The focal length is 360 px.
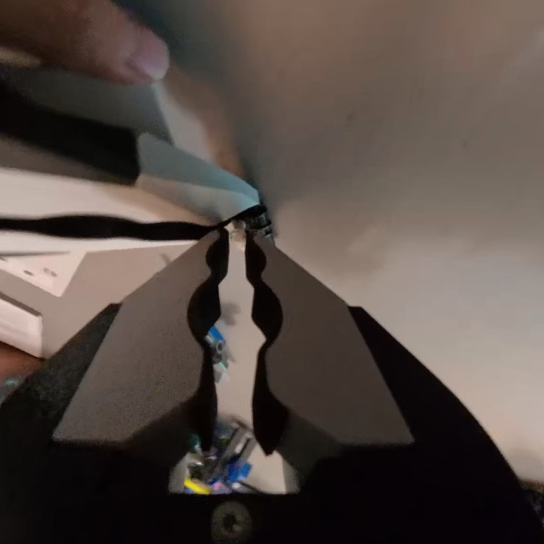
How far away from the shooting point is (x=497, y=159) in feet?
0.398

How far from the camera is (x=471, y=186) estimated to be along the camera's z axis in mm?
129

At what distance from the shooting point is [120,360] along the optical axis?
76 millimetres

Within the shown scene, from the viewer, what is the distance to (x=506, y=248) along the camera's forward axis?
142mm

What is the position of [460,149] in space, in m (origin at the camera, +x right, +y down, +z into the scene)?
(0.057, -0.039, 0.121)

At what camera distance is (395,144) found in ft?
0.408

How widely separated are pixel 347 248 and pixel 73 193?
110mm

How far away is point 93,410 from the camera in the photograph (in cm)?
6.6

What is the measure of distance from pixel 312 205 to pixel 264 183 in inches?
0.82

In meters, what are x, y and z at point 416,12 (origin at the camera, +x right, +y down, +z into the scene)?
(0.036, -0.067, 0.099)

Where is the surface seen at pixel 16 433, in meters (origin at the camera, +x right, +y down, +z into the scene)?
(-0.046, 0.029, 0.060)

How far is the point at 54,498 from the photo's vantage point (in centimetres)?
5.3

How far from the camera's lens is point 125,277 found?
0.711ft

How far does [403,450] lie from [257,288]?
0.184 feet

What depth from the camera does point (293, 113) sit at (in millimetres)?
124
